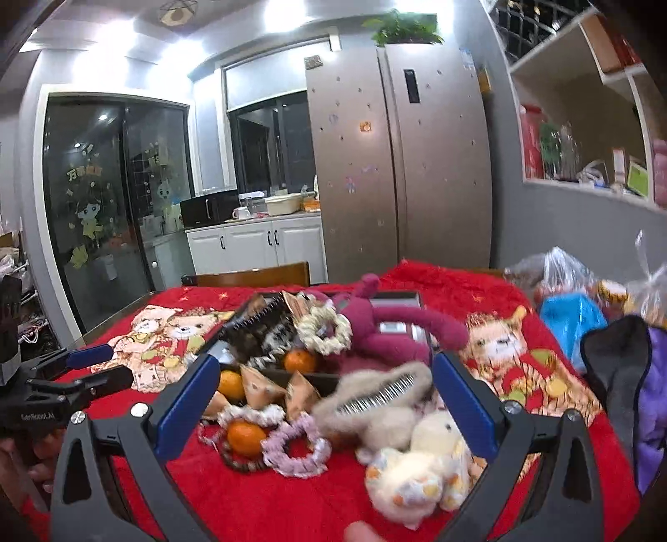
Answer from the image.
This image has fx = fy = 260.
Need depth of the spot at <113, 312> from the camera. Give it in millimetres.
1397 mm

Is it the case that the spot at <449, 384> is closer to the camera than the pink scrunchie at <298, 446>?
Yes

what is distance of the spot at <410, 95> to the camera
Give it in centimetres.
95.2 cm

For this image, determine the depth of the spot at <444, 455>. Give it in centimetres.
14.2 cm

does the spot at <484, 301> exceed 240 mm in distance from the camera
Yes

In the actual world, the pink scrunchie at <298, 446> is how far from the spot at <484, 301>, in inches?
15.9 in

